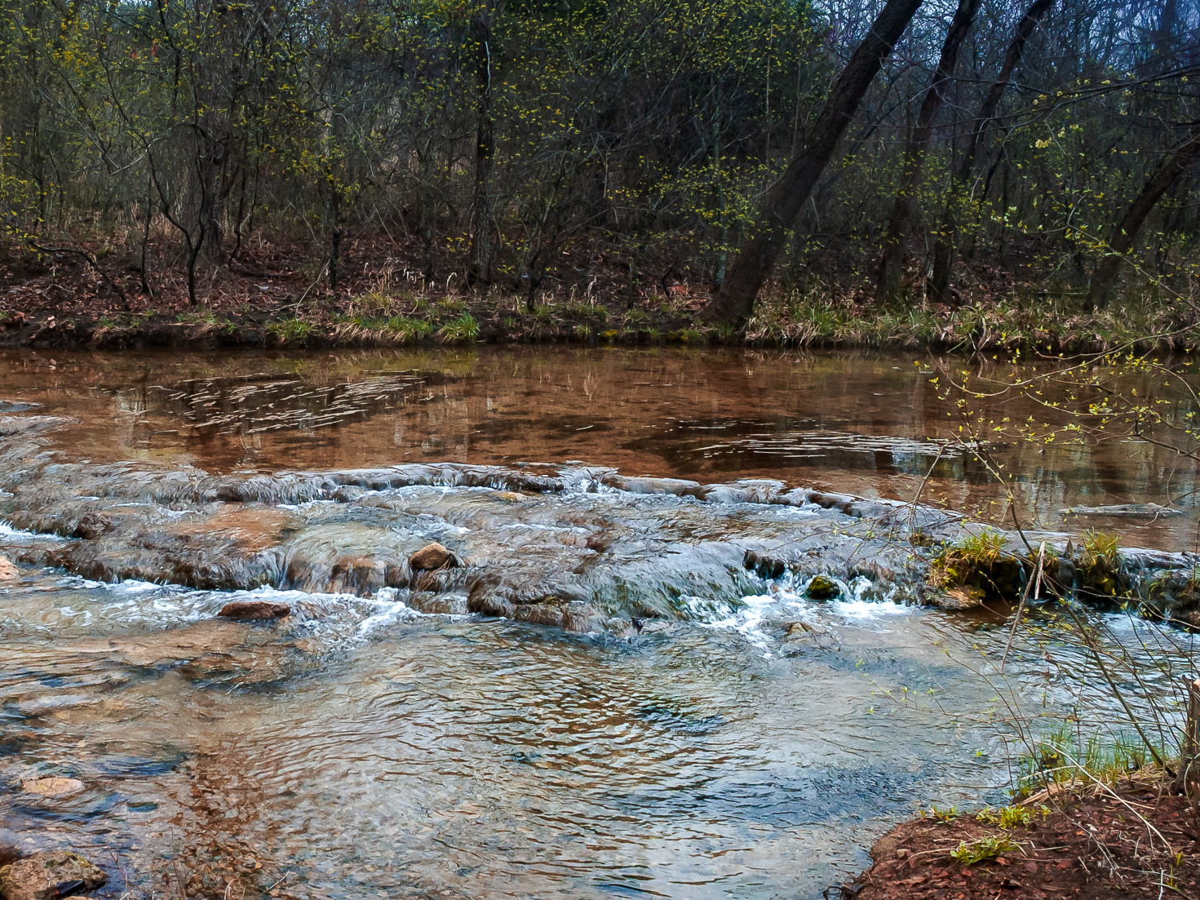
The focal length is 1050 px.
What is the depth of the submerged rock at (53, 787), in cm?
496.9
